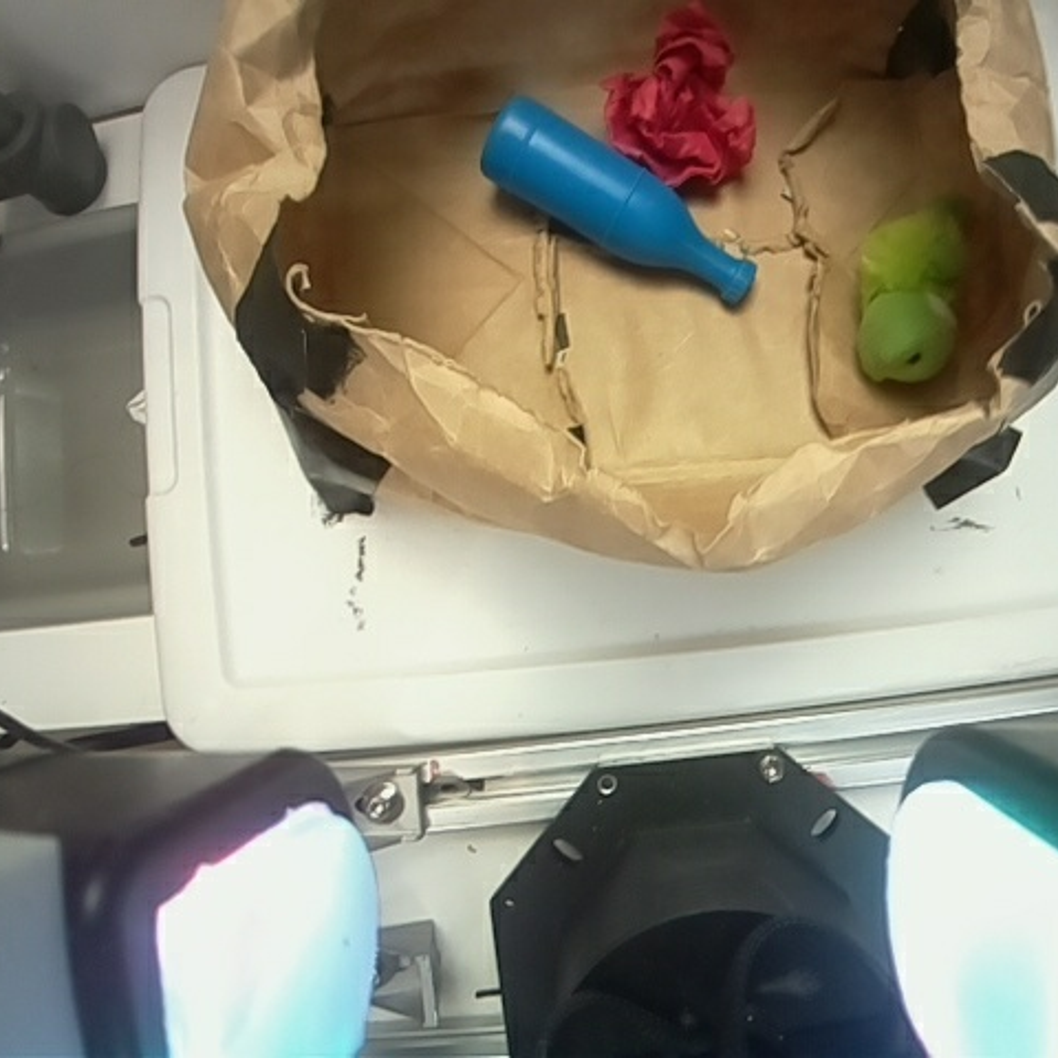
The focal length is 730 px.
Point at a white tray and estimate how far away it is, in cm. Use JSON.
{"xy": [598, 640], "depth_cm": 27.9}
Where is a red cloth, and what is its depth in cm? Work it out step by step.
Pixel: (688, 109)
Edge pixels: (653, 69), (733, 178)
Size in pixels = sqrt((733 - 653)^2 + (178 - 69)^2) = 135 px
Actual size ≈ 5.0 cm
Distance from the camera = focal length * actual size / size in pixels = 730 * 5.0 / 135 = 27.0 cm
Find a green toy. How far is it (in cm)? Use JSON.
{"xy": [907, 309], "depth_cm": 25.5}
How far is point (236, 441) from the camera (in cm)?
29.0
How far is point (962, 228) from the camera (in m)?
0.259
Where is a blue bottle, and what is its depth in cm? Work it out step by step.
Pixel: (607, 199)
Edge pixels: (491, 128), (748, 290)
Size in pixels = sqrt((748 - 491)^2 + (290 - 128)^2) = 304 px
Actual size ≈ 11.4 cm
Distance from the camera = focal length * actual size / size in pixels = 730 * 11.4 / 304 = 27.4 cm
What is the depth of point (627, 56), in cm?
28.9
